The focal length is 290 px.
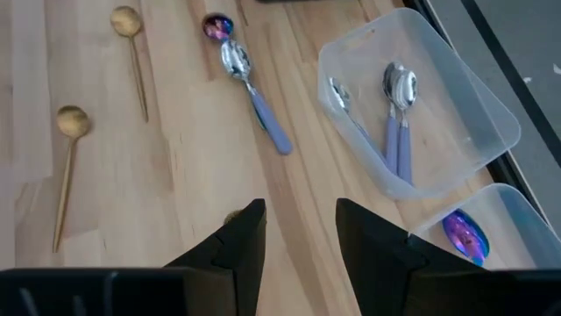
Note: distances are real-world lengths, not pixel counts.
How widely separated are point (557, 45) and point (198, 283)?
2103mm

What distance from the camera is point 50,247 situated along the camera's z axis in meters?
0.32

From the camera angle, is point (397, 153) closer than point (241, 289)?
No

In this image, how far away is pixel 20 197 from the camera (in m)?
0.33

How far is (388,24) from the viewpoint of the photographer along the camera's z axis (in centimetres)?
35.5

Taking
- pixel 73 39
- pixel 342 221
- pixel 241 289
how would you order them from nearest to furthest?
pixel 241 289 → pixel 342 221 → pixel 73 39

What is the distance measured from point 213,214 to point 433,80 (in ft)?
1.15

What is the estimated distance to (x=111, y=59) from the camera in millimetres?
393

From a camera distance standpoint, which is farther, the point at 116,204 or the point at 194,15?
the point at 194,15

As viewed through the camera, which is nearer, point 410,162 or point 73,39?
point 410,162

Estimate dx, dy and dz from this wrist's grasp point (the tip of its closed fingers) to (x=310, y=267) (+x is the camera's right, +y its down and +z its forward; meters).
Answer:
(0.026, 0.104, 0.210)

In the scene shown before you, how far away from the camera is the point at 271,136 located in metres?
0.36

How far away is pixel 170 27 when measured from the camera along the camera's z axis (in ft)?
1.35

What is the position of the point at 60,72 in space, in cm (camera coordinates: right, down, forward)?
(-29.9, -12.0, 38.5)

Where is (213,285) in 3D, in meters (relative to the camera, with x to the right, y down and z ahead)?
(-0.010, 0.019, 0.042)

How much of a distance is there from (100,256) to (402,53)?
473 mm

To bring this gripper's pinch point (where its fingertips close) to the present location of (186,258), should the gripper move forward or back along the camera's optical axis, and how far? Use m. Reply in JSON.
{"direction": "back", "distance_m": 0.048}

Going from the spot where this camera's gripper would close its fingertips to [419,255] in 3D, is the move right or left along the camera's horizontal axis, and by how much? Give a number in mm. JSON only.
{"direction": "right", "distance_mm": 21}

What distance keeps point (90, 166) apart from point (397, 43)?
45.0 centimetres

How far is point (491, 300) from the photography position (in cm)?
4.0

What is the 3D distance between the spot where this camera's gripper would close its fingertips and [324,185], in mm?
244

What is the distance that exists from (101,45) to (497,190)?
56.5 cm

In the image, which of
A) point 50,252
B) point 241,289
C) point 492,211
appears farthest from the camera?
point 492,211

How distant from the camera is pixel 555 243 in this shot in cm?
32.1

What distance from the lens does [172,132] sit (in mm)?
363

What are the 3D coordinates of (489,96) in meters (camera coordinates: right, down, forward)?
(0.230, -0.069, 0.304)

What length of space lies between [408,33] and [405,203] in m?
0.26
